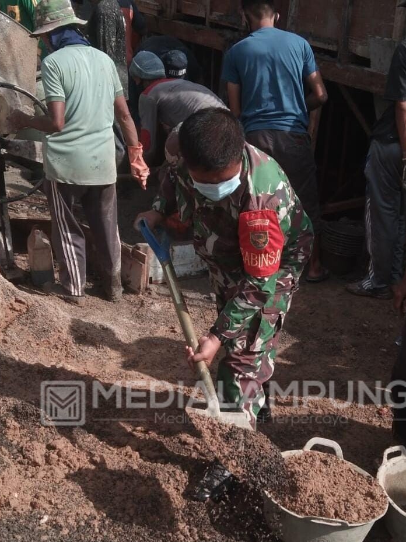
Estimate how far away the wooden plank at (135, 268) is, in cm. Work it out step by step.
Edge pixels: (136, 243), (135, 294)
True size: about 38.1 cm
Apparent size = sqrt((136 - 135)^2 + (294 - 243)^2) = 51 px
Focal length: about 700 px
Depth = focal length * true size / apparent size = 700 * 38.1 / 51 = 522.9 cm
